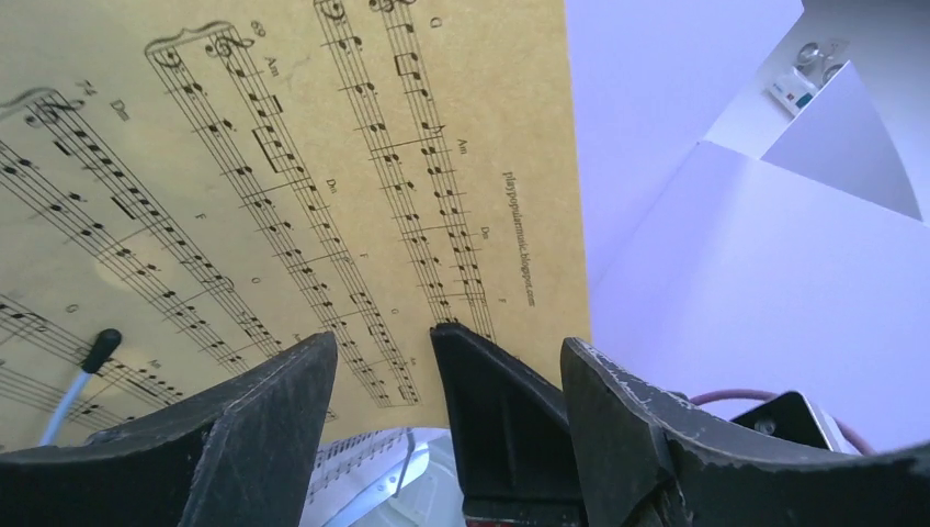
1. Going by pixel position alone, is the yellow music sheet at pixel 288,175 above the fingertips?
Yes.
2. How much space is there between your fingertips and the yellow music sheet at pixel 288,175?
Close to 2.9 inches.
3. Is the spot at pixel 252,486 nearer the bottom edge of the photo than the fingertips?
Yes.
